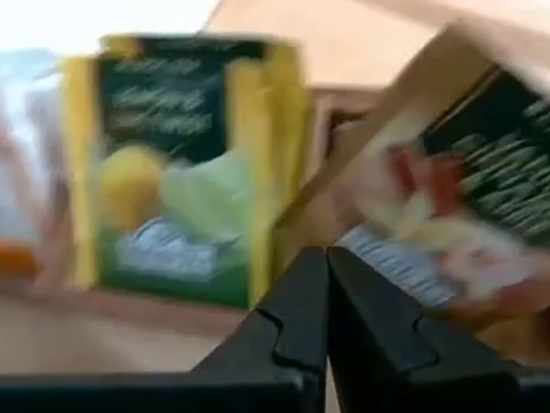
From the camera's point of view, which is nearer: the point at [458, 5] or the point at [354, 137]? The point at [354, 137].
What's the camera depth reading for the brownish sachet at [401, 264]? About 12.9 centimeters.
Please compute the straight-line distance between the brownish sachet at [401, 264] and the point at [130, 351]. About 11.8 centimeters.
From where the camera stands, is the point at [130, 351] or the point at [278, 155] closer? The point at [278, 155].
